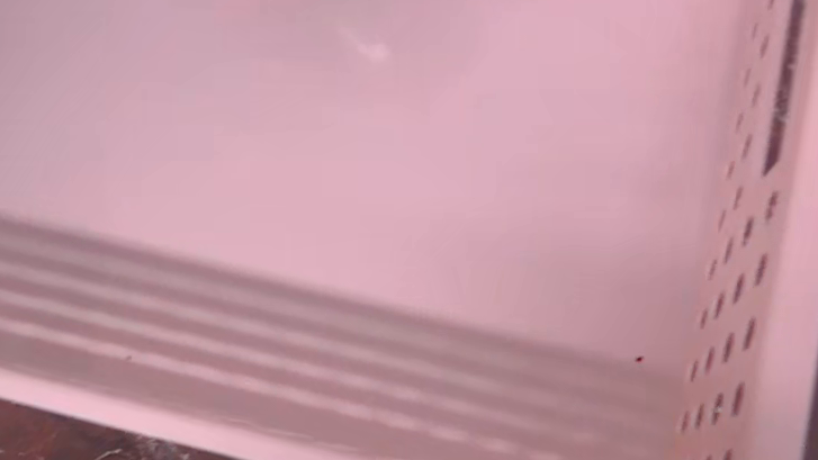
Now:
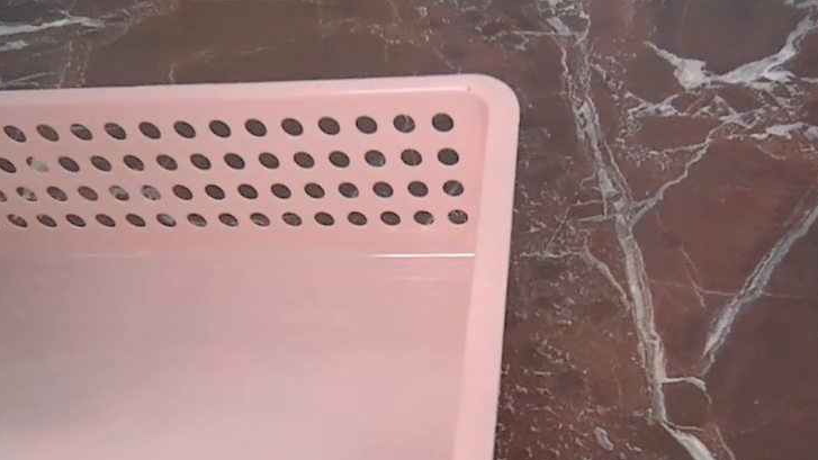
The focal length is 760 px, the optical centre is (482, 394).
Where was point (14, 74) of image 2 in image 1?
out of view
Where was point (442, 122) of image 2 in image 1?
out of view
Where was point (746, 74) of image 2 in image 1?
out of view
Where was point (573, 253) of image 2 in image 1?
out of view
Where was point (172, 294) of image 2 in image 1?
out of view
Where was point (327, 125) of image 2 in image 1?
out of view
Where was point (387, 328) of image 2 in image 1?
out of view
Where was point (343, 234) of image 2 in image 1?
out of view
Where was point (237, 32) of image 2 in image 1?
out of view
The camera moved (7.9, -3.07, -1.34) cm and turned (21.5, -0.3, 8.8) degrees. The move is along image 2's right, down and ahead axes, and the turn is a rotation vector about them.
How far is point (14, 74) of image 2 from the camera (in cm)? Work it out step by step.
Same point in image 1: out of view, so can't triangulate
Estimated depth ~ 44.5 cm
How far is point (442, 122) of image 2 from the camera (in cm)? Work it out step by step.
Same point in image 1: out of view, so can't triangulate
Estimated depth ~ 28.6 cm
